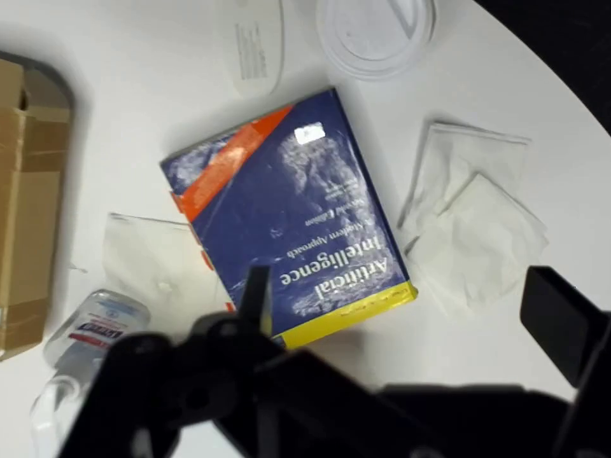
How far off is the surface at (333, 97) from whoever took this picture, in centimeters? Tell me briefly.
From where the picture was taken, the surface at (333, 97) is about 43.7cm away.
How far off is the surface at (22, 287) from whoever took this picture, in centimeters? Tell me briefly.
From where the picture was taken, the surface at (22, 287) is about 46.7cm away.
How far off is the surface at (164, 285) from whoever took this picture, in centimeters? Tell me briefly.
From where the picture was taken, the surface at (164, 285) is about 51.3cm away.
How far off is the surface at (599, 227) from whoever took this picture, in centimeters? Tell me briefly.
From where the picture was taken, the surface at (599, 227) is about 51.0cm away.
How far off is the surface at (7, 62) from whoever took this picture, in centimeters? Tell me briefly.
From where the picture was taken, the surface at (7, 62) is about 41.4cm away.
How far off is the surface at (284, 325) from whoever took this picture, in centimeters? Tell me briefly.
From where the picture was taken, the surface at (284, 325) is about 48.9cm away.
